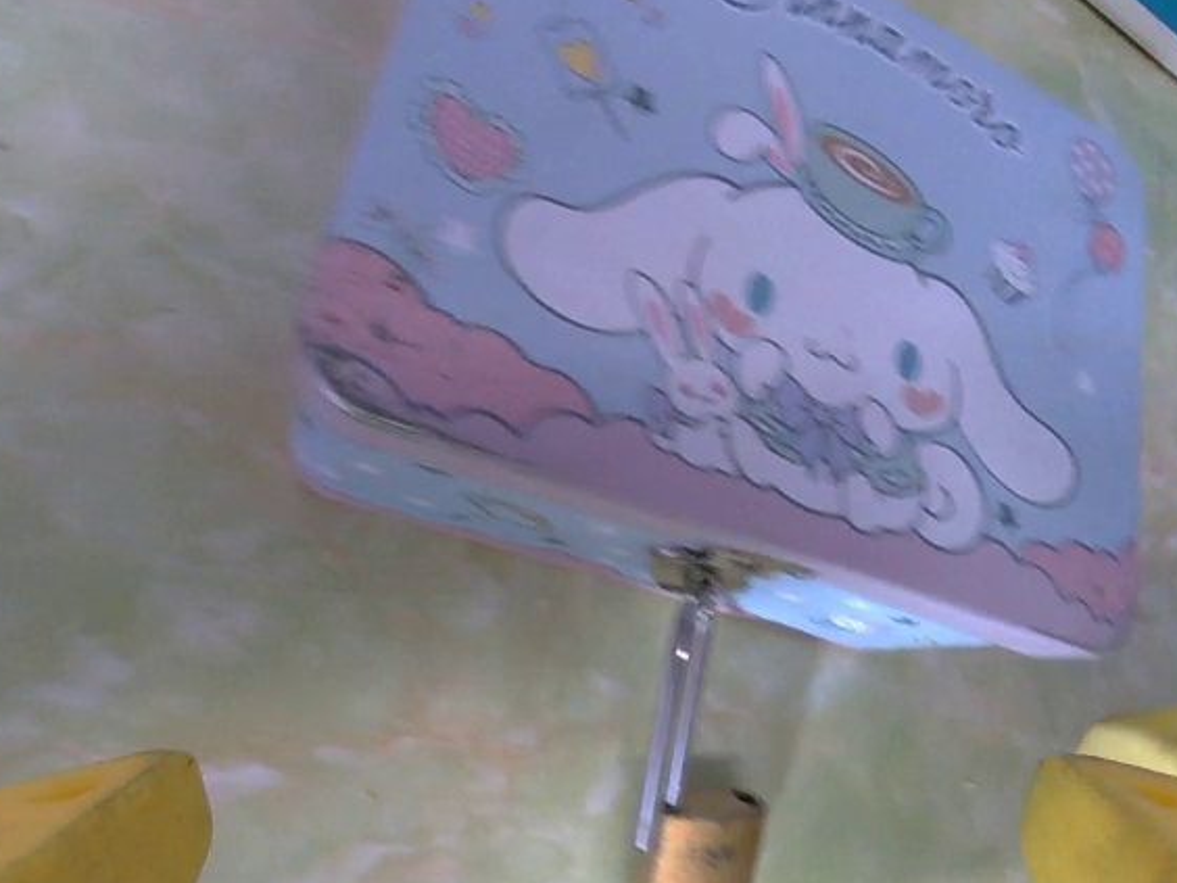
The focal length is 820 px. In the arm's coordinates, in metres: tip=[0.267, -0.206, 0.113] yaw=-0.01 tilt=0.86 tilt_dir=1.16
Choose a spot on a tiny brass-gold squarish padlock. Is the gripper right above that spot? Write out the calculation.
Tiny brass-gold squarish padlock: pixel (702, 852)
Where the gripper would land: (428, 721)
Offset right in the picture ≈ 0.060 m
Offset up in the picture ≈ -0.027 m
Picture right, in the arm's axes = (cos(yaw), sin(yaw)) = (cos(-0.01), sin(-0.01)) = (1.000, -0.010)
Picture up, in the arm's axes = (-sin(yaw), cos(yaw)) = (0.010, 1.000)
Move = offset right × picture right + offset up × picture up = 0.060 × (1.000, -0.010) + (-0.027) × (0.010, 1.000) = (0.060, -0.028) m
New position = tip + move = (0.267, -0.206) + (0.060, -0.028) = (0.327, -0.234) m
Length of the move = √(0.060² + (-0.028)²) = 0.066 m
Lined up (within 0.02 m)? 0.066 ≥ 0.02, so no
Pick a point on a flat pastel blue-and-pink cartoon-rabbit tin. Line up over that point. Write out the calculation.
Flat pastel blue-and-pink cartoon-rabbit tin: pixel (771, 343)
Where the gripper would land: (428, 721)
Offset right in the picture ≈ 0.040 m
Offset up in the picture ≈ 0.068 m
Picture right, in the arm's axes = (cos(yaw), sin(yaw)) = (cos(-0.01), sin(-0.01)) = (1.000, -0.010)
Picture up, in the arm's axes = (-sin(yaw), cos(yaw)) = (0.010, 1.000)
Move = offset right × picture right + offset up × picture up = 0.040 × (1.000, -0.010) + 0.068 × (0.010, 1.000) = (0.041, 0.068) m
New position = tip + move = (0.267, -0.206) + (0.041, 0.068) = (0.308, -0.138) m
Length of the move = √(0.041² + 0.068²) = 0.079 m
Lined up before the move (within 0.02 m)? 0.079 ≥ 0.02, so no
